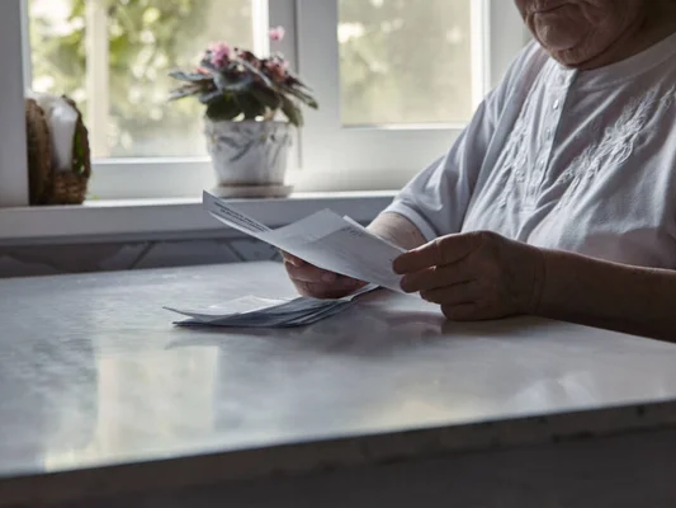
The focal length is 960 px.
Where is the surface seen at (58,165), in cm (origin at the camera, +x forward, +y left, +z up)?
(177, 52, 16)

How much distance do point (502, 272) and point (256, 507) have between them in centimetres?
55

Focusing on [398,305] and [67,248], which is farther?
[67,248]

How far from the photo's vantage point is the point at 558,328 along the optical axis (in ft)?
3.21

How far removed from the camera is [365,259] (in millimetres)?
1085

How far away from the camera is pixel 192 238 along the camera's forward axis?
181 cm

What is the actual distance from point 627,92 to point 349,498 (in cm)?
96

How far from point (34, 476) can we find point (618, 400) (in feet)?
1.22

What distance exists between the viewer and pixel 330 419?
611 millimetres

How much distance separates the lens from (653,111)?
1309mm

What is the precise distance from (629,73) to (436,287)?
0.53m

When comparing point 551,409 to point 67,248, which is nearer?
point 551,409

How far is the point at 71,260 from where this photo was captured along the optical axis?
5.71 feet

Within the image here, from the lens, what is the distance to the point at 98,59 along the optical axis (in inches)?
79.6

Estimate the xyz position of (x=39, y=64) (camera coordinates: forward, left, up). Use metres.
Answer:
(1.96, 0.61, 0.39)

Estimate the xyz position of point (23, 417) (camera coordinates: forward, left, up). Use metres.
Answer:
(0.64, 0.21, -0.11)

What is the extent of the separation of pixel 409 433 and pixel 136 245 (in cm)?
127

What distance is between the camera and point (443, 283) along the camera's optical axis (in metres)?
1.04

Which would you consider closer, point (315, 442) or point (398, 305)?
point (315, 442)

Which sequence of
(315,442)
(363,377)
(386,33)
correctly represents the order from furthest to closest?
1. (386,33)
2. (363,377)
3. (315,442)

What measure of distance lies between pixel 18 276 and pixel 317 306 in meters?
0.80

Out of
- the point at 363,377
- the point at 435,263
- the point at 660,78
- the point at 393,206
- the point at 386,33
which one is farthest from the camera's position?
the point at 386,33

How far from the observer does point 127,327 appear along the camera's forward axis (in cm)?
105
